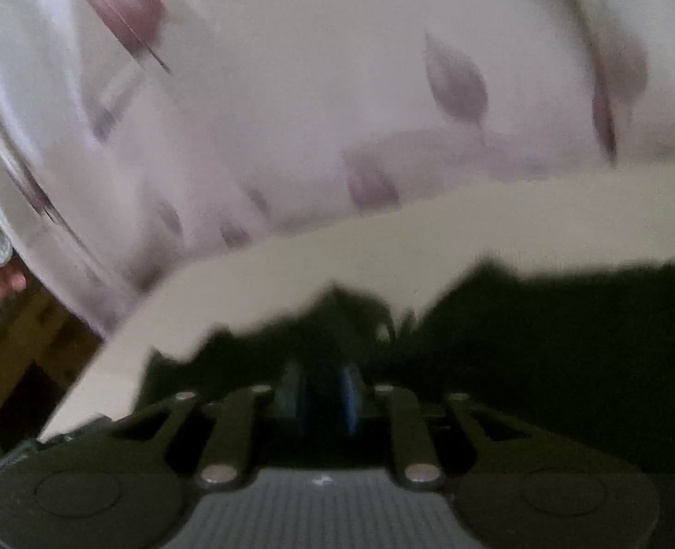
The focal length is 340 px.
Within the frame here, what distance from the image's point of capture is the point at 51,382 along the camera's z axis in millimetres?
830

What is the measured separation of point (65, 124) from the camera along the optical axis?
446 millimetres

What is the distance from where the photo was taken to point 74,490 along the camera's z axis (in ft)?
0.126

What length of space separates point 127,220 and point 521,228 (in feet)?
2.145

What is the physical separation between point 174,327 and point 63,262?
743 mm

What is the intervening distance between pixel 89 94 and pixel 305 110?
410mm

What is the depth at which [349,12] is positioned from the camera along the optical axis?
25.6 centimetres

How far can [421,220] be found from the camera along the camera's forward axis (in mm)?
331

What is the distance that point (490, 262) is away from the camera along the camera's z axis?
23.7 cm

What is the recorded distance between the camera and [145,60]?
28.2cm

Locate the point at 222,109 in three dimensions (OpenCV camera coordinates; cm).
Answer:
(-13.1, -19.4, 35.8)

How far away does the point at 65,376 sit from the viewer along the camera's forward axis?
0.846 meters

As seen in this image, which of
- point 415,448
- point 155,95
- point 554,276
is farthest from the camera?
point 155,95

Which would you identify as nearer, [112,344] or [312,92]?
[312,92]

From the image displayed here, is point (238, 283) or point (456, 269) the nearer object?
point (456, 269)

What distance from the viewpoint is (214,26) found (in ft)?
0.920

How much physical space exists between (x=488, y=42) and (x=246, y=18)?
0.235 metres

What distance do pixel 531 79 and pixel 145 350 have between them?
0.551 metres

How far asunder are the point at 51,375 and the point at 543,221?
1.287 meters

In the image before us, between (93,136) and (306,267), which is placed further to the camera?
(93,136)

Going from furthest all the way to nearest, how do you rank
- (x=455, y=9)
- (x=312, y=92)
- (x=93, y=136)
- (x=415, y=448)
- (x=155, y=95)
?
(x=93, y=136) > (x=155, y=95) > (x=312, y=92) > (x=455, y=9) > (x=415, y=448)

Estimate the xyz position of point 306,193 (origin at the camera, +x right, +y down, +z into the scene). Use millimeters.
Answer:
(-37, -100, 425)

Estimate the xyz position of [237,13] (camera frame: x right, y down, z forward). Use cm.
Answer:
(-9.8, -27.1, 27.3)
